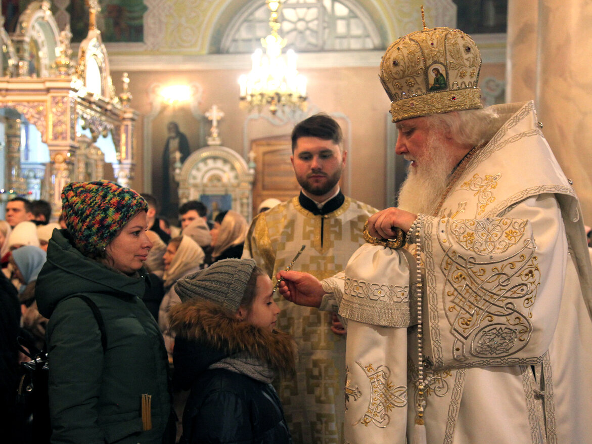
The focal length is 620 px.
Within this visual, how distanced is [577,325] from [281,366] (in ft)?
3.01

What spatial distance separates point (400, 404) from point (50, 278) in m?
1.11

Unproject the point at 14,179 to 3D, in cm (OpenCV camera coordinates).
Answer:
(-432, -66, 950)

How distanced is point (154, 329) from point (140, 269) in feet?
0.73

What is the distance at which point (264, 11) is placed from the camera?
14.1 m

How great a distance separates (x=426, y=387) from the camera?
1.76m

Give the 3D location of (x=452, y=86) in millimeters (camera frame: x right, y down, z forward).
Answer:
(494, -426, 1953)

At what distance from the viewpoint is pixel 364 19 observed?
13.8 m

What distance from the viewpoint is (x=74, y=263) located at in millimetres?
1921

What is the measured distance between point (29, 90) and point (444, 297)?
6.99 metres

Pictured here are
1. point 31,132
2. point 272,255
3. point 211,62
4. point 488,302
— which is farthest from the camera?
point 211,62

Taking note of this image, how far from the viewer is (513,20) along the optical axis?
6112mm

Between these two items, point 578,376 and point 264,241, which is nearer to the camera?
point 578,376

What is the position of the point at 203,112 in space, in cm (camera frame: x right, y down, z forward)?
(-204, -244, 1373)

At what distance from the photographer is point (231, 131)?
1367 centimetres

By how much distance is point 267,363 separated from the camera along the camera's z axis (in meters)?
2.02

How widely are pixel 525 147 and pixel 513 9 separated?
16.3 ft

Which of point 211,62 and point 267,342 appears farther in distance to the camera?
point 211,62

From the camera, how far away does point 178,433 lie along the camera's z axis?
3.66m

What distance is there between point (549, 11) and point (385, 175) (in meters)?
8.28

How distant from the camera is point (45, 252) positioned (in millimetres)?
4822

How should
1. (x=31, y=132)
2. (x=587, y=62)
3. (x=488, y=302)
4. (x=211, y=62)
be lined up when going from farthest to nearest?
(x=211, y=62) > (x=31, y=132) > (x=587, y=62) > (x=488, y=302)

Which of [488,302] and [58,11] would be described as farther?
[58,11]
